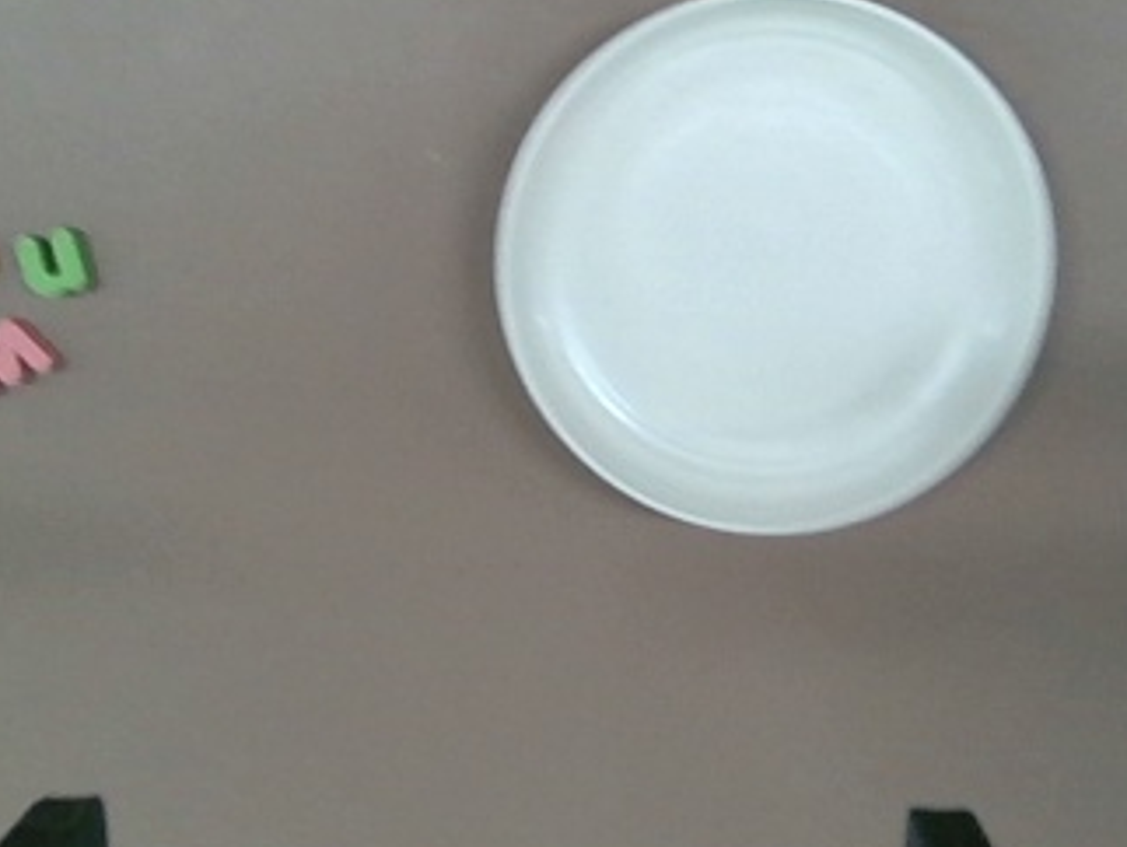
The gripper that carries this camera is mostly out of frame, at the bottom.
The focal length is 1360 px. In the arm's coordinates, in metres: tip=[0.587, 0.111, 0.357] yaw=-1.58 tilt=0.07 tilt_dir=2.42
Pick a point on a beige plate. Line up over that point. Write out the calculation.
Beige plate: pixel (775, 257)
Where the gripper would land: (614, 342)
Offset right in the image ≈ 0.060 m
Offset up in the image ≈ 0.032 m
Image right, in the arm's axes = (cos(yaw), sin(yaw)) = (cos(-1.58), sin(-1.58)) = (-0.009, -1.000)
Image up, in the arm's axes = (-sin(yaw), cos(yaw)) = (1.000, -0.009)
Move = offset right × image right + offset up × image up = 0.060 × (-0.009, -1.000) + 0.032 × (1.000, -0.009) = (0.031, -0.060) m
Target = tip + move = (0.587, 0.111) + (0.031, -0.060) = (0.618, 0.051) m
Length of the move = √(0.031² + (-0.060)²) = 0.068 m
Lined up before the move (within 0.02 m)? 0.068 ≥ 0.02, so no
